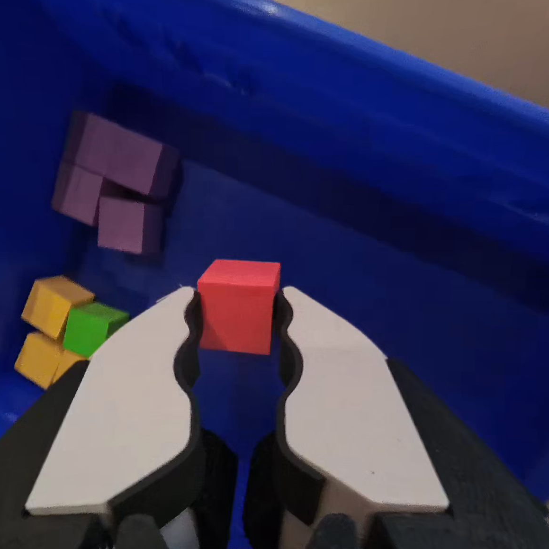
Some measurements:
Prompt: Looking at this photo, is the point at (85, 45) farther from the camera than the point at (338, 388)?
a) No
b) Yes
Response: b) Yes

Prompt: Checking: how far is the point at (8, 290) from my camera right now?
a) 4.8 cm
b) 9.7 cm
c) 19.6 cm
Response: c) 19.6 cm

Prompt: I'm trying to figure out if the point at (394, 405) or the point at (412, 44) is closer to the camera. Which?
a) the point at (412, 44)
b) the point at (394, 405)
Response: b) the point at (394, 405)

